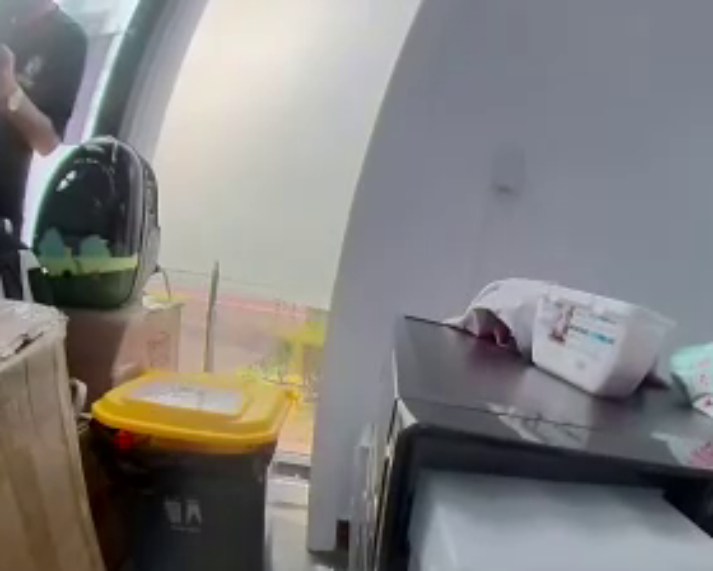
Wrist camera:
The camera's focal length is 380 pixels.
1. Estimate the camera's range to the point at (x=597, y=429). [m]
The point at (x=597, y=429) sits about 0.200 meters away.
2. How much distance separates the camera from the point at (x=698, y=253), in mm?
It's roughly 946 millimeters from the lens.
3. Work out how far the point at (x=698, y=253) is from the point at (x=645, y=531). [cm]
It's about 128.3 centimeters.
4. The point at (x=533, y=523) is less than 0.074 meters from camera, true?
No.
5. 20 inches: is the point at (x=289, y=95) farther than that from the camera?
Yes.
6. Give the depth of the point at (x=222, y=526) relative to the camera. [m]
Roughly 0.769 meters from the viewpoint.
